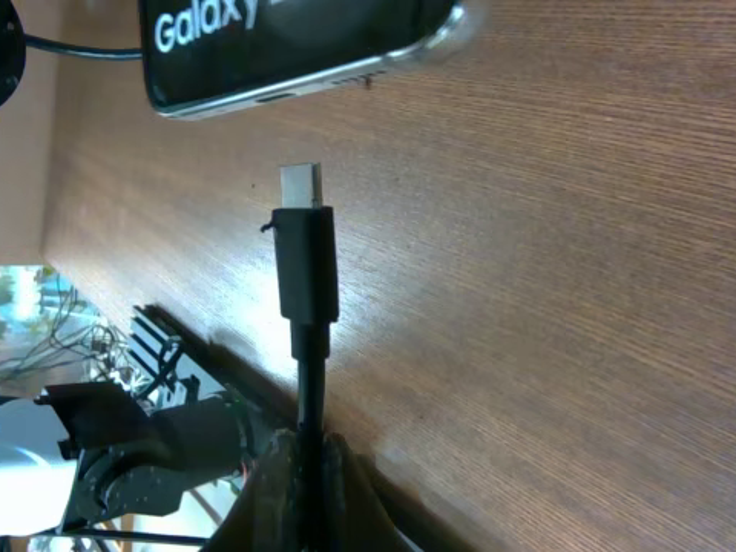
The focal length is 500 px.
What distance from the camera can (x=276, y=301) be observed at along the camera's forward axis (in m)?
0.402

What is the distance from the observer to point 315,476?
0.084 meters

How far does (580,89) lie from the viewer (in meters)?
0.260

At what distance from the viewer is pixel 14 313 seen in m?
2.333

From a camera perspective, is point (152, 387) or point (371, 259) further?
point (152, 387)

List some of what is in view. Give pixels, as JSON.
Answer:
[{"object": "charger cable", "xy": [308, 276]}]

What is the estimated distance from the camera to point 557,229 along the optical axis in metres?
0.268

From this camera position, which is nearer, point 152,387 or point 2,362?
point 152,387

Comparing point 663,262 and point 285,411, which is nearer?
point 663,262

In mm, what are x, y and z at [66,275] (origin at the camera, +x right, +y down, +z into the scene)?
(-439, -1, 680)

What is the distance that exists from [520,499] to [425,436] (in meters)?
0.064

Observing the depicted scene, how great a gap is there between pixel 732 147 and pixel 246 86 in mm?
227

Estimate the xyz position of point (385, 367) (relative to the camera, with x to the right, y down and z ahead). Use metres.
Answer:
(0.011, 0.061, 0.336)

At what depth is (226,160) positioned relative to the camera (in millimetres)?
438

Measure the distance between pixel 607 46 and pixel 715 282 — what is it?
12.1 centimetres

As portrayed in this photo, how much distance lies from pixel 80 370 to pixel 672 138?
2.935m

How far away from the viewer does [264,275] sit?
0.409 m

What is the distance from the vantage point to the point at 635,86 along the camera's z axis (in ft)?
0.804
